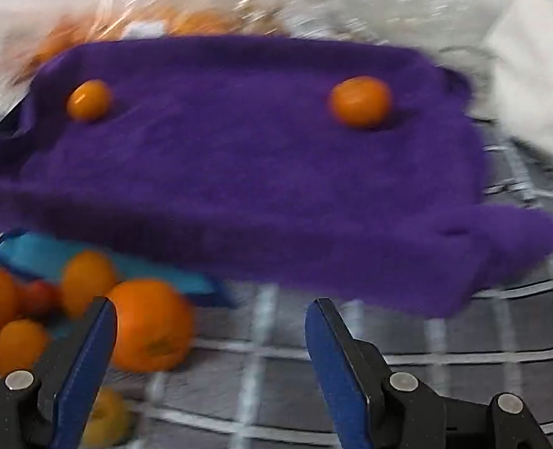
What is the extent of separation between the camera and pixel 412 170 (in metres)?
0.241

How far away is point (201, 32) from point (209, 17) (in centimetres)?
3.3

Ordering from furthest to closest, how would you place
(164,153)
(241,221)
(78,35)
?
(78,35) > (164,153) > (241,221)

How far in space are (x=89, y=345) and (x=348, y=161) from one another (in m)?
0.202

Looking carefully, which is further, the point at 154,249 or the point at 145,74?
the point at 145,74

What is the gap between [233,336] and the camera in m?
0.177

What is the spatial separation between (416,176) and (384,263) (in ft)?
0.293

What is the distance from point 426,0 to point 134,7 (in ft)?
1.052

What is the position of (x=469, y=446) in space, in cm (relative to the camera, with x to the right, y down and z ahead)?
(4.5, 4.9, 6.8)

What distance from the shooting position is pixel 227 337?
177mm

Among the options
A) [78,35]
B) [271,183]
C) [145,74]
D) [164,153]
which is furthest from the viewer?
[78,35]

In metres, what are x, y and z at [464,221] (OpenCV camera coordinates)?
(0.090, 0.000, 0.169)

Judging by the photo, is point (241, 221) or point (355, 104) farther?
point (355, 104)

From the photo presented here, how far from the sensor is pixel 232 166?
246 mm

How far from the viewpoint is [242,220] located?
0.176m

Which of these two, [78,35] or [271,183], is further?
[78,35]

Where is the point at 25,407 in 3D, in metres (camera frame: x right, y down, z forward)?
(-0.049, 0.039, 0.060)

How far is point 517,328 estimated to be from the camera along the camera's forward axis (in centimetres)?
17.0

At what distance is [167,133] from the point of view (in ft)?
0.883

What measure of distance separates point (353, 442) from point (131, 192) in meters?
0.204

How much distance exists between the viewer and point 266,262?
184 mm

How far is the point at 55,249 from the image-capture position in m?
0.206

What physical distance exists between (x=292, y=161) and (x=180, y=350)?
0.142m
